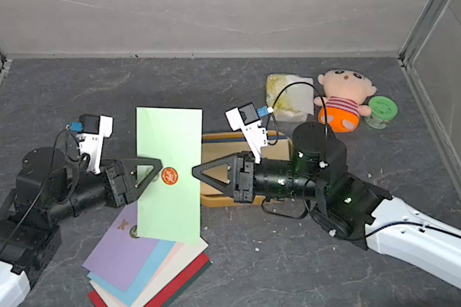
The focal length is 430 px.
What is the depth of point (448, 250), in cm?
48.8
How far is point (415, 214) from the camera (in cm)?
53.9
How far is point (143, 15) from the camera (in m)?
1.17
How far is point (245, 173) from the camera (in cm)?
62.6
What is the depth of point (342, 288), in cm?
83.7
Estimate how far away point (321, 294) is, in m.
0.83
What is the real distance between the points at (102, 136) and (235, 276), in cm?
41.2
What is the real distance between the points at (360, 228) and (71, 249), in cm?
58.1
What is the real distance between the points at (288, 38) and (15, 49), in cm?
78.9
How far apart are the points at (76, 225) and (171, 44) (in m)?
0.57
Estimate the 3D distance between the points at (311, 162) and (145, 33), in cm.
72.3
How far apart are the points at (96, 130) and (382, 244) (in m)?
0.43
